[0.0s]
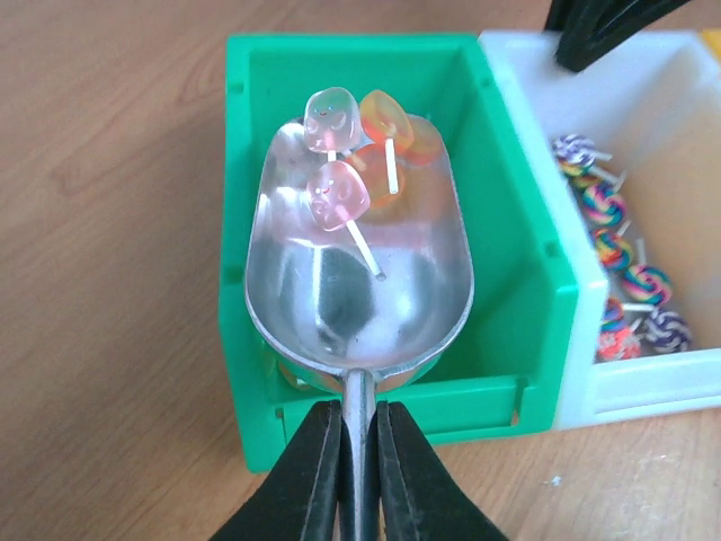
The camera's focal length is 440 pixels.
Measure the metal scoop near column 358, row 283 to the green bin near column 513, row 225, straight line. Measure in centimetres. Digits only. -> 9.0
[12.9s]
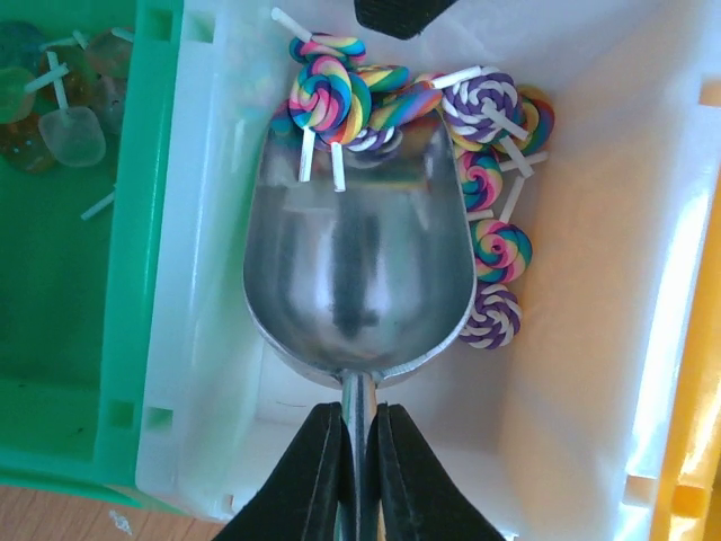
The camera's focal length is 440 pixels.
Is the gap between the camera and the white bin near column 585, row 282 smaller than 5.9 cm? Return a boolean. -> false
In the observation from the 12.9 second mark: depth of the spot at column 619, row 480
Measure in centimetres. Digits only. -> 10.2
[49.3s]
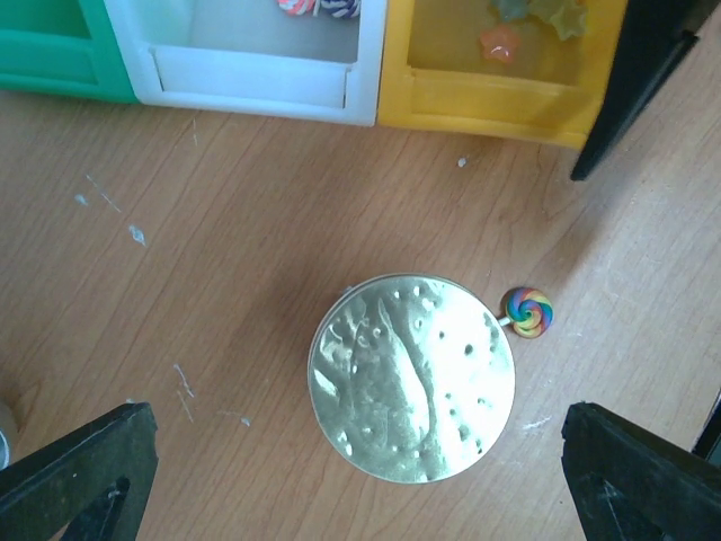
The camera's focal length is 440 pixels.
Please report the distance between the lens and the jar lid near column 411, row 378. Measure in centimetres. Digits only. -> 17.4
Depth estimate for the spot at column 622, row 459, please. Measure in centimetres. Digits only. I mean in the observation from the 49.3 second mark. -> 7.3
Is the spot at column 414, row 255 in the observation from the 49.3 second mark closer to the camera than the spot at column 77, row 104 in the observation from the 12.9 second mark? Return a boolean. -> false
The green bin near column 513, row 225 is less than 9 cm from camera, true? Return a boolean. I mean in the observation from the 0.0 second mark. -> false
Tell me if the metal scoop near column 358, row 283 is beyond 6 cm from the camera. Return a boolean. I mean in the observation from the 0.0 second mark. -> true
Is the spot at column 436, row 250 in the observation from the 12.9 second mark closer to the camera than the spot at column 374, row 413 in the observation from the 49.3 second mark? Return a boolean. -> true
